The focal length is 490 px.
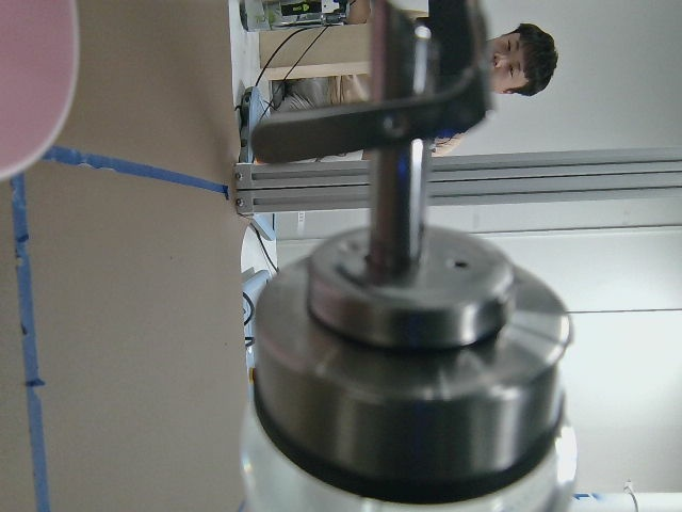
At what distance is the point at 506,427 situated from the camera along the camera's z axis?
0.131 m

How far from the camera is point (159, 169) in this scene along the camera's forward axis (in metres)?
0.429

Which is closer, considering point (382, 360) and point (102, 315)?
point (382, 360)

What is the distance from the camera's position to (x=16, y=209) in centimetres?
25.9

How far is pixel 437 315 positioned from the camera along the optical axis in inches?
5.16

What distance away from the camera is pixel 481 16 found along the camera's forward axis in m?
0.147

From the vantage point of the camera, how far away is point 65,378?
0.295 metres

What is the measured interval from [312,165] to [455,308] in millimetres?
506

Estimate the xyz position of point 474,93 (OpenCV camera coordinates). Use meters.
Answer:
(0.036, -0.043, 0.132)

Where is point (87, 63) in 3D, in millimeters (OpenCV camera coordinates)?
(-170, -127, 328)

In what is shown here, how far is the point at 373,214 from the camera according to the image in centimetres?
15.1

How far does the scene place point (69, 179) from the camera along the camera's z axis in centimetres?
30.5

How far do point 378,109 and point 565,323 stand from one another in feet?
0.301

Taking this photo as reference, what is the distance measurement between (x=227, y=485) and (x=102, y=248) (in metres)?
0.370

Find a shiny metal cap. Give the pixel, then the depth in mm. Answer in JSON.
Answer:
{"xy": [411, 351], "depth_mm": 134}

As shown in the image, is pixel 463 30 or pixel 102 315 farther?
pixel 102 315

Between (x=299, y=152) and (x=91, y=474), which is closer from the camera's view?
(x=299, y=152)

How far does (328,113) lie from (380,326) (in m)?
0.058
